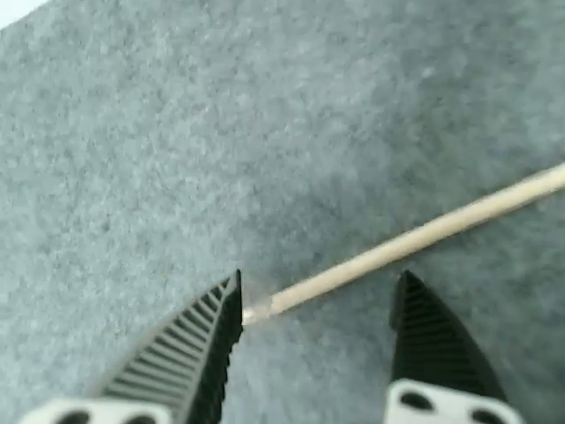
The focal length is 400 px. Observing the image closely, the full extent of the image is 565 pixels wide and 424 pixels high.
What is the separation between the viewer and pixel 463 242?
12.8 centimetres

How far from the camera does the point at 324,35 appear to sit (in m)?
0.15

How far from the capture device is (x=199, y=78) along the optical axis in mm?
168

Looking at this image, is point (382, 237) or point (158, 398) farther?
point (382, 237)

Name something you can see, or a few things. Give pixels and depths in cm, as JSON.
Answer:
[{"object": "single chopstick", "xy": [415, 237], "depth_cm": 13.2}]

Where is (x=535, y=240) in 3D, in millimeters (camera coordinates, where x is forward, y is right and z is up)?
(122, 77, -8)

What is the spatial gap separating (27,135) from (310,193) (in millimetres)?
148

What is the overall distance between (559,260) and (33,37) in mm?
248

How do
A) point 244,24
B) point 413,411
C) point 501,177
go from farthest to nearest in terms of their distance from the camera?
1. point 244,24
2. point 501,177
3. point 413,411

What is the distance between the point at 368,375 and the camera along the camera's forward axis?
0.13 meters

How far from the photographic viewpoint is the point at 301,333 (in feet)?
0.47

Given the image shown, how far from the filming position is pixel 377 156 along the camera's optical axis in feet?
0.46

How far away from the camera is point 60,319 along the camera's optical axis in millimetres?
179

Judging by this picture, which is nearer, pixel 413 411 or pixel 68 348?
pixel 413 411

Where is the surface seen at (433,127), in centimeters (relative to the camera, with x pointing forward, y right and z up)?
(13.5, 5.1, 2.9)

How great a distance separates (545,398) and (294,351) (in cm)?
7.7

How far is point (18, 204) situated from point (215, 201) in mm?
108

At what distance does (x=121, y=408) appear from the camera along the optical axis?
2.83 inches
